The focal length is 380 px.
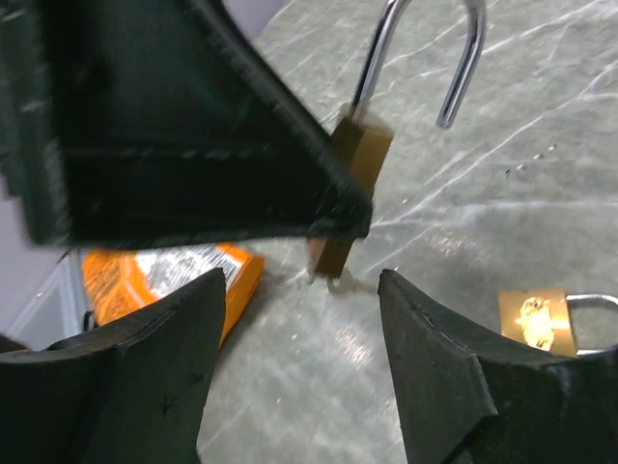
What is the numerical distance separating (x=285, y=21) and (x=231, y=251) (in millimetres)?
325

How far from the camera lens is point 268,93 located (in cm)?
9.0

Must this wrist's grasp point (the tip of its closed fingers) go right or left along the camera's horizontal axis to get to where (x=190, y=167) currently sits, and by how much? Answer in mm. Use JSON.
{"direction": "left", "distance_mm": 26}

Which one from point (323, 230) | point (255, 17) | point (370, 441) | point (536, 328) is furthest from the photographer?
point (255, 17)

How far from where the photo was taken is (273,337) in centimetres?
28.9

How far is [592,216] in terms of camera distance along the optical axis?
0.656 feet

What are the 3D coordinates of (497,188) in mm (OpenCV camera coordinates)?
(113, -26, 235)

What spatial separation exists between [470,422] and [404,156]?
244mm

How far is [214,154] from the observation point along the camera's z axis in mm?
95

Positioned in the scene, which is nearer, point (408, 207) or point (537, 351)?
point (537, 351)

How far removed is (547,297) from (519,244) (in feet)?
0.124

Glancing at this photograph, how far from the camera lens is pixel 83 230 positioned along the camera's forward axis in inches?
3.36

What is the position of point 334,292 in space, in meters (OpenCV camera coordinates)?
(0.013, 0.045, 0.274)

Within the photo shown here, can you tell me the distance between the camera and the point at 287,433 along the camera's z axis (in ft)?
0.824

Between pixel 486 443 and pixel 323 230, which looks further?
pixel 323 230

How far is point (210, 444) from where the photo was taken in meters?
0.283

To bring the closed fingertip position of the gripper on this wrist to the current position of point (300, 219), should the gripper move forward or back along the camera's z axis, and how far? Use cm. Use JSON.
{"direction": "back", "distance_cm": 4.1}

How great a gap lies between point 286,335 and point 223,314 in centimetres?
14.8

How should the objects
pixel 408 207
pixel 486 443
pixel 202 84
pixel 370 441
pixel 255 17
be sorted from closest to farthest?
pixel 486 443
pixel 202 84
pixel 370 441
pixel 408 207
pixel 255 17

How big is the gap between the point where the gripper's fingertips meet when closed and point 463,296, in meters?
0.118

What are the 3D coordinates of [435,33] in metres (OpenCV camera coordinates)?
(0.101, -0.165, 0.317)

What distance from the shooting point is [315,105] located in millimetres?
369

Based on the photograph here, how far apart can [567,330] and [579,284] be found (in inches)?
1.14

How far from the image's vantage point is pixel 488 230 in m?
0.229

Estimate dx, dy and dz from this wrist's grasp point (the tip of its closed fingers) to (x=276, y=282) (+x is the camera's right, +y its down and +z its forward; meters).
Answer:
(-0.027, 0.024, 0.160)

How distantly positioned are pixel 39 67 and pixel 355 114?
0.289 feet
